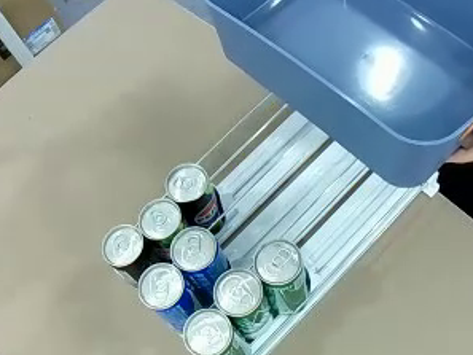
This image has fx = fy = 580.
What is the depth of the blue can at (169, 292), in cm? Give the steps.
Physical size ~ 4.6 cm
Opposite edges: (155, 311), (182, 277)
Size in the image = sqrt((182 - 155)**2 + (311 - 277)**2) = 43 px
Depth = focal length * physical size / size in the image = 580 * 4.6 / 43 = 62.0 cm
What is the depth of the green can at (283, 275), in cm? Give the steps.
Physical size ~ 4.6 cm
Opposite edges: (262, 284), (304, 268)
Size in the image = sqrt((304 - 262)**2 + (284 - 268)**2) = 45 px
Depth = focal length * physical size / size in the image = 580 * 4.6 / 45 = 59.3 cm
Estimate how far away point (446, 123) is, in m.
0.531
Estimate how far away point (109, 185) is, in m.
0.830
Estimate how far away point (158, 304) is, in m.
0.605
